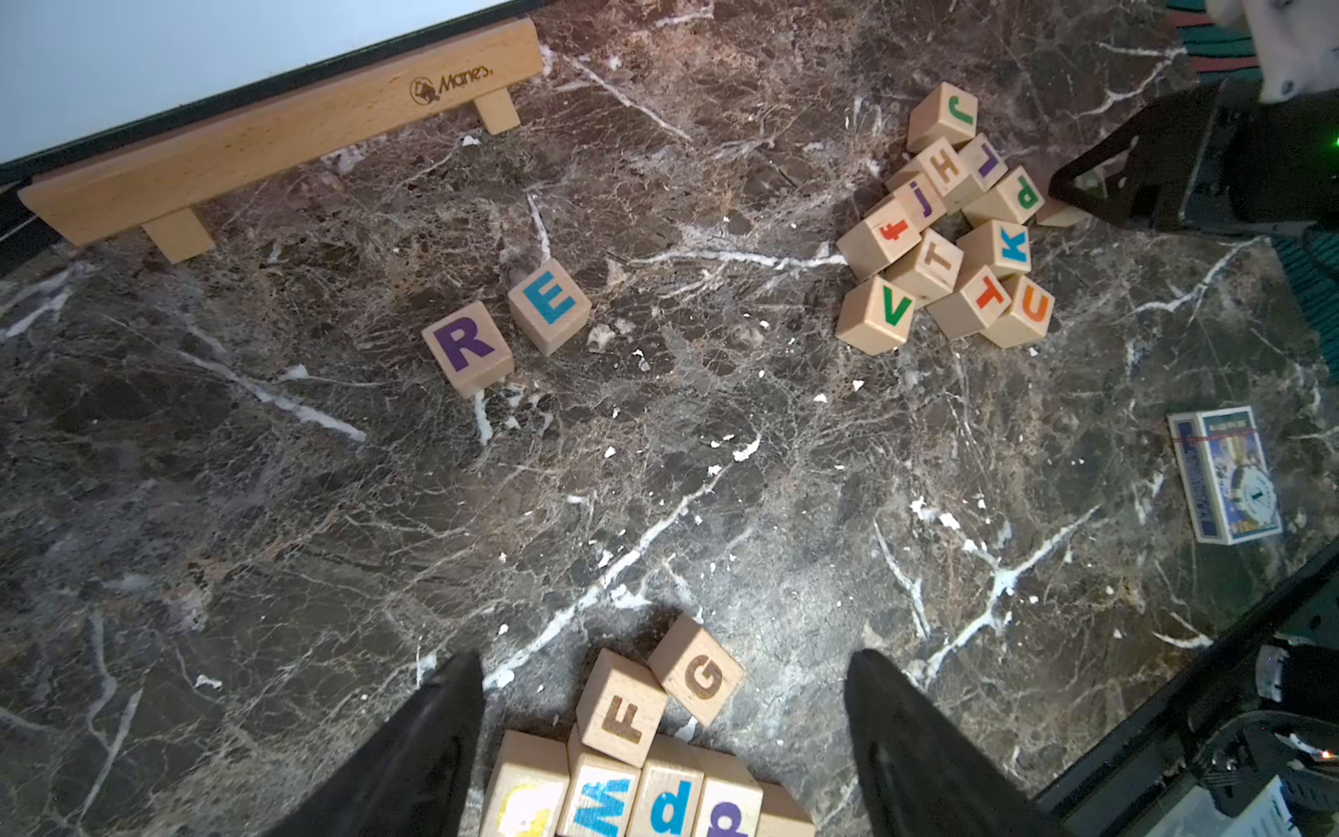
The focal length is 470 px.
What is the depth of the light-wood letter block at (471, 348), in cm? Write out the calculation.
Actual size ≈ 2.9 cm
Opposite edges: (442, 366), (499, 332)
Size in pixels = √((499 − 442)² + (366 − 332)²) = 66 px
Distance from the camera = focal length × actual size ÷ size in pixels = 470 × 2.9 ÷ 66 = 20.7 cm
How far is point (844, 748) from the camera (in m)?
0.259
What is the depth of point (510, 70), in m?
0.214
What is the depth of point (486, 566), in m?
0.228
